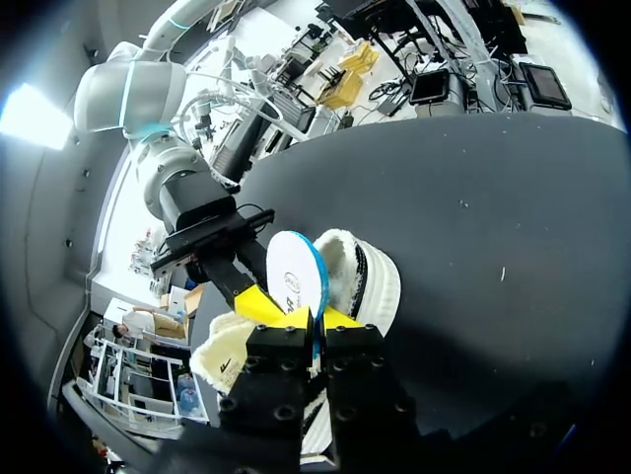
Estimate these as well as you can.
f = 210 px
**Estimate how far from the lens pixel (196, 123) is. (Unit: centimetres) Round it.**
I'd say 110 cm.

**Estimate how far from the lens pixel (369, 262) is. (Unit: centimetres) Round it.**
I'd say 13 cm.

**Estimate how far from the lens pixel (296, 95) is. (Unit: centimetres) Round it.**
I'd say 189 cm.

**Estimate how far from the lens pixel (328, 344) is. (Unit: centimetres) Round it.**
I'd say 7 cm.

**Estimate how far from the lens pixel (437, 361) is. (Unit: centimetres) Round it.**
I'd say 10 cm.

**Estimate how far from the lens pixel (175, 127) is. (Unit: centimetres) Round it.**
I'd say 22 cm.

